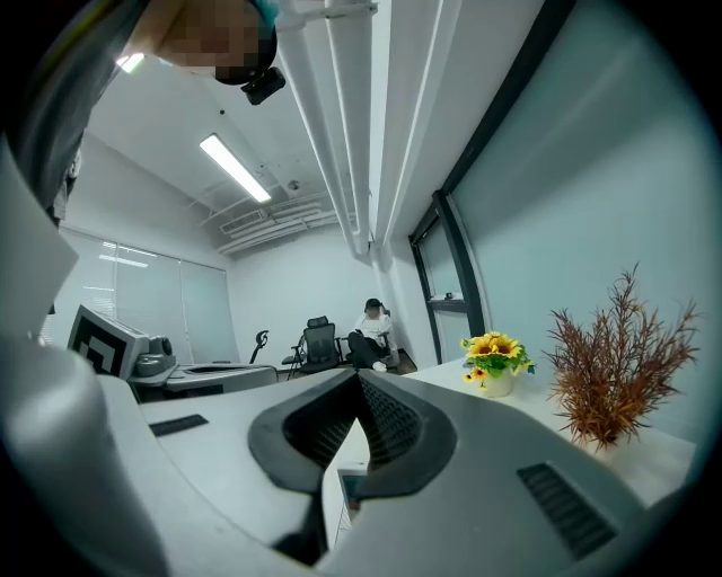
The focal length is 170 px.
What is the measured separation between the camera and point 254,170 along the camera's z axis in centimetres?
203.2

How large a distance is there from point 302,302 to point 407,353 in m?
2.16

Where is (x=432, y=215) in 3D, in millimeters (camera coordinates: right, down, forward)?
(617, -609, 1333)

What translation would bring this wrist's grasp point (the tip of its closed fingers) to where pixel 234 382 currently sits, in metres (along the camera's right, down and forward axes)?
(-0.101, 0.029, 0.006)

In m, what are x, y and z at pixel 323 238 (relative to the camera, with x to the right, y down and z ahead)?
(-0.757, -0.965, 3.277)

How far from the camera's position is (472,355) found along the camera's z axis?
385mm

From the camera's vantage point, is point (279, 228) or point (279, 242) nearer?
point (279, 228)

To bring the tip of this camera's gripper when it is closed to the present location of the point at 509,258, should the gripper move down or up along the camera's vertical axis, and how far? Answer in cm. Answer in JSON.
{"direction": "up", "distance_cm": 20.3}

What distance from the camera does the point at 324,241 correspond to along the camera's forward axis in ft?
10.73

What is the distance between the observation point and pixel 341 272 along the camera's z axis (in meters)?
3.21

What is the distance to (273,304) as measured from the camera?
10.458 ft

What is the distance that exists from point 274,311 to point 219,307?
116.1 centimetres

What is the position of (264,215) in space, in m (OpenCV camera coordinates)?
(-1.737, -1.274, 2.682)

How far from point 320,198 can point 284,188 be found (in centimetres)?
71.1

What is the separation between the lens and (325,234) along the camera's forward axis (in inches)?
129.19

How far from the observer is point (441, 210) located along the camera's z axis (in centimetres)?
112.8

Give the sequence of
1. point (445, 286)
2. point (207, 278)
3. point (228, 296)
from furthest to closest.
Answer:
point (228, 296) > point (207, 278) > point (445, 286)

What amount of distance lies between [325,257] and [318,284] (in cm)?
54.6

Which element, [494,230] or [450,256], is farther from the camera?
[450,256]

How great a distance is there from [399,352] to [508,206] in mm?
2940

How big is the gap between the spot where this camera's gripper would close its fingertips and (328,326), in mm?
2688

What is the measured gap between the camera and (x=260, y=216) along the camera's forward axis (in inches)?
107.26

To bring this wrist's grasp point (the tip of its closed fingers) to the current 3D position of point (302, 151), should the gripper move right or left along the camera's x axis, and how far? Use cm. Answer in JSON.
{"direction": "left", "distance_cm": 81.8}

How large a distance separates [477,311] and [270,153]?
3.02 meters

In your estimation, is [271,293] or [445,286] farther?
[271,293]

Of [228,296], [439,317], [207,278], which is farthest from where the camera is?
[228,296]

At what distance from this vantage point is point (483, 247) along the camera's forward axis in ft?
3.05
